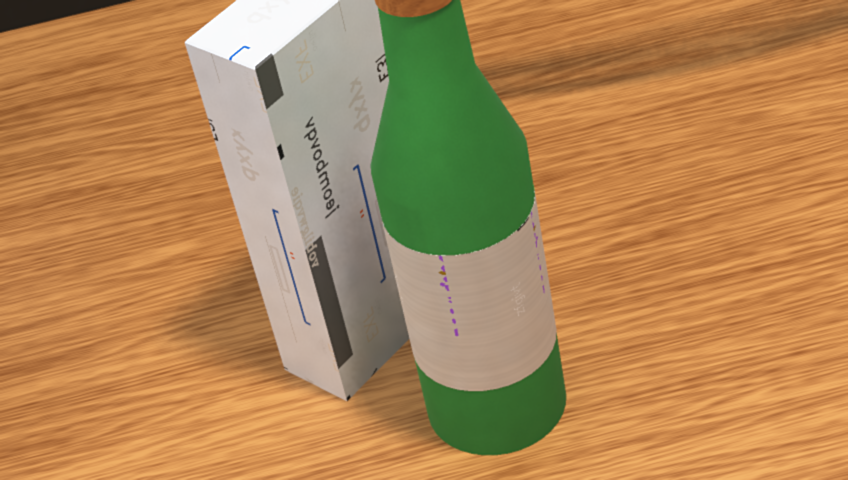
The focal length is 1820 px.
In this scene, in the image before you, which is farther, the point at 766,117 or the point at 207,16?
the point at 207,16

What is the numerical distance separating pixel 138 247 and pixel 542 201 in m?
0.20

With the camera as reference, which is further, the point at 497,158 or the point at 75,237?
the point at 75,237

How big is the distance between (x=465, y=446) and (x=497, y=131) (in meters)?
0.16

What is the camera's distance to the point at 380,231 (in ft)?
2.52

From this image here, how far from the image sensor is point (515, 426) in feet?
2.45

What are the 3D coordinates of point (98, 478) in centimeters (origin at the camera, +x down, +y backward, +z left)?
(10.3, -78.2, 14.0)

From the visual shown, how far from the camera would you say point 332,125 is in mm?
717

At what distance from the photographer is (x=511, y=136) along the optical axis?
2.201ft

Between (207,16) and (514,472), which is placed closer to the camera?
(514,472)

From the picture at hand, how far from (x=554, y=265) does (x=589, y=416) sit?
95 mm

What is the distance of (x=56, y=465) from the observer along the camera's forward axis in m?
0.79

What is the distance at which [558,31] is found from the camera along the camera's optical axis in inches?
38.00

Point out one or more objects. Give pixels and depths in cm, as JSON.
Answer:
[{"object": "box", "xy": [307, 176], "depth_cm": 71.5}]

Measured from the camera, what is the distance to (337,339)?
76.9 centimetres

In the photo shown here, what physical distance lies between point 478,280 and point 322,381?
0.434 ft

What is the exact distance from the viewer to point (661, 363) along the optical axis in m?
0.78

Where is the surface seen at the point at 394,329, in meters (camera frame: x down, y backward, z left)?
(0.039, -0.801, 0.013)
